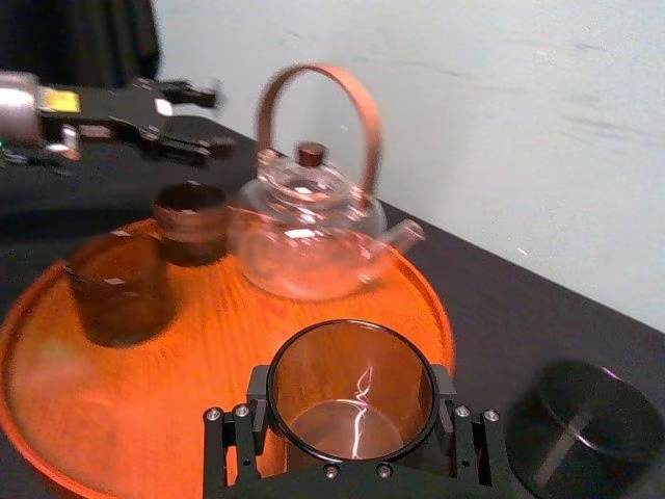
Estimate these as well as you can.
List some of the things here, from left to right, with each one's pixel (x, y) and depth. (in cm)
- round orange tray: [96, 421]; 24.2 cm
- dark glass cup: [118, 282]; 26.4 cm
- brown cup: [191, 217]; 35.5 cm
- glass teapot: [300, 230]; 33.1 cm
- dark glass cup: [339, 390]; 20.2 cm
- dark glass cup: [535, 398]; 22.9 cm

